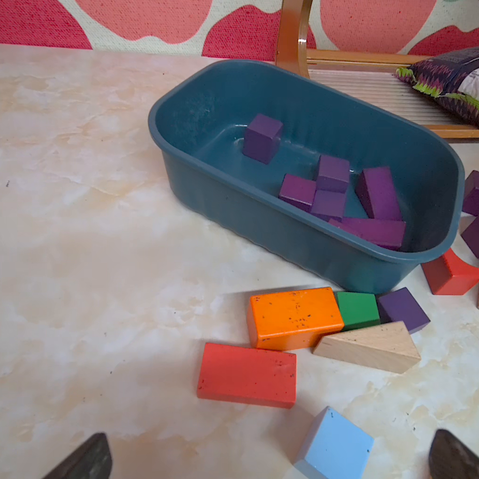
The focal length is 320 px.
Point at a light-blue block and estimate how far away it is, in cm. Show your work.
Pixel: (333, 452)
Edges: (305, 440), (364, 468)
Span in the image = √((364 − 305)² + (468 − 440)²) = 65 px
Physical span ≈ 3.2 cm
Depth = focal length × physical span ÷ span in the image = 320 × 3.2 ÷ 65 = 15.8 cm
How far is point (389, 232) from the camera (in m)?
0.269
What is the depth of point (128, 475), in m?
0.170
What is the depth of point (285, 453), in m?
0.186
